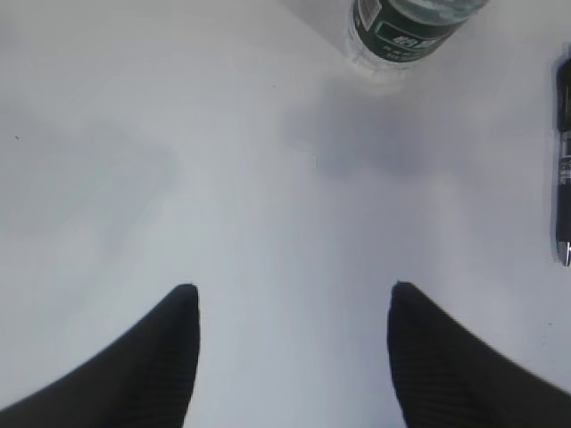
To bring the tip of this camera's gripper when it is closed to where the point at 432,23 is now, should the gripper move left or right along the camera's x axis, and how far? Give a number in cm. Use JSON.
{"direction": "right", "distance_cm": 6.4}

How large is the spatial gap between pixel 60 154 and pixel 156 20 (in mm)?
100

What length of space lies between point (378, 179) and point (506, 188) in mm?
82

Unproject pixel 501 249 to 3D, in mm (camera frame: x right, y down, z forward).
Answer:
(138, 32, 282)

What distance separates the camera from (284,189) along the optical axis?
27.4 cm

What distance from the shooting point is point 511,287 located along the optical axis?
282mm

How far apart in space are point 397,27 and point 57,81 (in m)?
0.199

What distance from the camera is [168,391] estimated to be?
0.094 meters

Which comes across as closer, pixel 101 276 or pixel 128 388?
pixel 128 388

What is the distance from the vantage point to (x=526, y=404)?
0.066m

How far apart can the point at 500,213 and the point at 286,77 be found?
0.527 feet

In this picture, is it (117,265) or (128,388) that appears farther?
(117,265)

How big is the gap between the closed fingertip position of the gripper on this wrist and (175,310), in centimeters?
3.5

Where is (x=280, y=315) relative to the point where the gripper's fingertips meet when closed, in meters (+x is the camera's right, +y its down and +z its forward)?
(-0.005, 0.040, 0.152)

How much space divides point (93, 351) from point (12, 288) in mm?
61

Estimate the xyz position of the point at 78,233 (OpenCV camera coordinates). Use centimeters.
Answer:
(-12.5, 2.0, 26.6)

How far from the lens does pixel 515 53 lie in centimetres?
28.3

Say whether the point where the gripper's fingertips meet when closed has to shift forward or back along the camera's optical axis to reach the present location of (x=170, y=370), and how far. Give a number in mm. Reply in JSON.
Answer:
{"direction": "back", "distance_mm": 25}

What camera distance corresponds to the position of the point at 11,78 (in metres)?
0.265

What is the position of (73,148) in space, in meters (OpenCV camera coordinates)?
(-0.128, -0.031, 0.267)

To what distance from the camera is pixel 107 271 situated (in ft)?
0.876

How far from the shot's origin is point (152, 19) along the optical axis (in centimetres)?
27.0

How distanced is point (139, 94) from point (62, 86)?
0.148ft

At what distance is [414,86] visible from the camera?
0.279m
